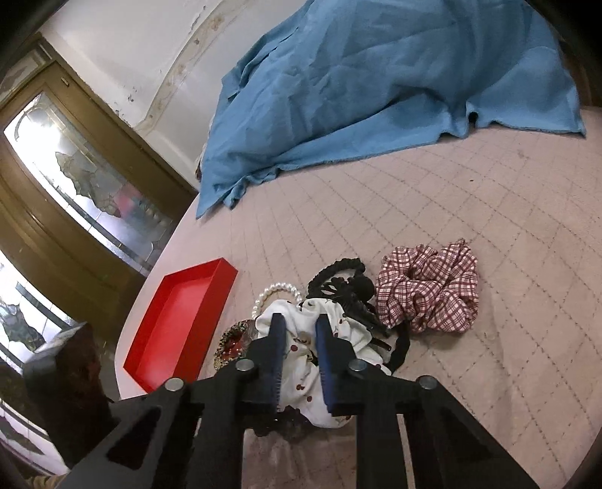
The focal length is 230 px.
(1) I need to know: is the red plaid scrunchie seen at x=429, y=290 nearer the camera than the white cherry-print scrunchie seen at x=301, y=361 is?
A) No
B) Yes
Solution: A
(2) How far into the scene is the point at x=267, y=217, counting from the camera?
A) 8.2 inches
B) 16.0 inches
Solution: B
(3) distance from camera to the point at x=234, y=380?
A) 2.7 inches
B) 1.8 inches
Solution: A
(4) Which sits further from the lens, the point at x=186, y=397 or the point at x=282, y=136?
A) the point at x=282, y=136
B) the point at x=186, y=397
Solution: A
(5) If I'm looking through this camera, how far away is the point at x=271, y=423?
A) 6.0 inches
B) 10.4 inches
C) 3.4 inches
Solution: A
